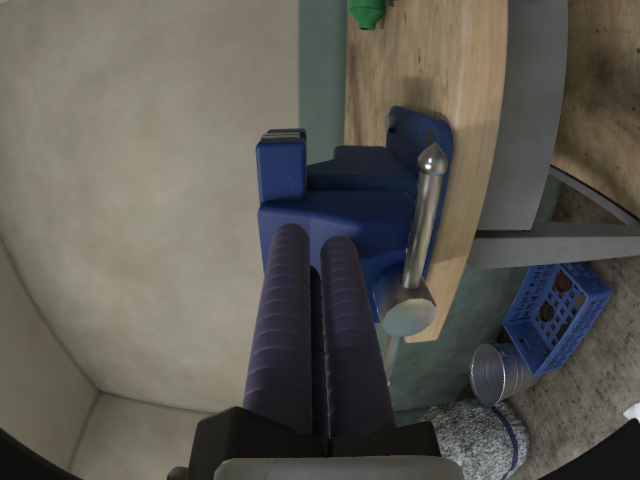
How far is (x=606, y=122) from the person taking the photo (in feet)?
1.400

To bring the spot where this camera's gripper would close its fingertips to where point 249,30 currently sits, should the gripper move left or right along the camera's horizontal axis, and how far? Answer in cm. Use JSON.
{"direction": "left", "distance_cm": 17.8}

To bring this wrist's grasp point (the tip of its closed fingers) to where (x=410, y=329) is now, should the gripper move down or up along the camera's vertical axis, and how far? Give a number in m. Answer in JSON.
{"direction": "down", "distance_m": 0.041}

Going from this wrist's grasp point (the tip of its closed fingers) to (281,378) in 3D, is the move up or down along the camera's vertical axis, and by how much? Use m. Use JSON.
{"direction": "down", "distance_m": 0.027}

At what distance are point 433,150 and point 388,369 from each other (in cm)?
13.6

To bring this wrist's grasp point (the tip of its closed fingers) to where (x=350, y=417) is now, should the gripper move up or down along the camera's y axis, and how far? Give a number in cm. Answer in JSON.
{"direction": "down", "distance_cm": 3.7}

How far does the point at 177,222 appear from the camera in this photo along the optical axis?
0.881 metres

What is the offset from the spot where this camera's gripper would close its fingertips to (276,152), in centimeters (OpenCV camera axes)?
(-1.9, -5.2, 1.1)

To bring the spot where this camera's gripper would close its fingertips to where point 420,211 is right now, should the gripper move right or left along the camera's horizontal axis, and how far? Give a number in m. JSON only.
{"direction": "right", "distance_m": 0.046}

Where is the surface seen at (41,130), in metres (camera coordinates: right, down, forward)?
(-1.010, -0.397, 0.654)

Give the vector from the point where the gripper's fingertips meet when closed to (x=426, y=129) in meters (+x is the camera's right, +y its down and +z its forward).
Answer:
(0.078, -0.081, 0.042)

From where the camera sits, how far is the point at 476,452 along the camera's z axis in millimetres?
850

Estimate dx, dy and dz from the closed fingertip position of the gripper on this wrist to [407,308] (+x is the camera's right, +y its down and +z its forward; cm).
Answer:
(4.6, 2.8, -0.9)

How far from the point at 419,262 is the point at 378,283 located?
31 mm

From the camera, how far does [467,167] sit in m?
0.182

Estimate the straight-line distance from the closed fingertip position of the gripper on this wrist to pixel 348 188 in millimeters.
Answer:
78

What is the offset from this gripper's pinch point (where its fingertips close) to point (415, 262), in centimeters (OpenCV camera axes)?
(4.8, 0.6, -1.4)

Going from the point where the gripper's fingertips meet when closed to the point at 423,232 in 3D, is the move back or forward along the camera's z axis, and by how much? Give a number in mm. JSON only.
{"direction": "back", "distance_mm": 22}

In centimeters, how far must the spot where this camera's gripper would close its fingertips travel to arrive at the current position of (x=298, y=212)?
2.6
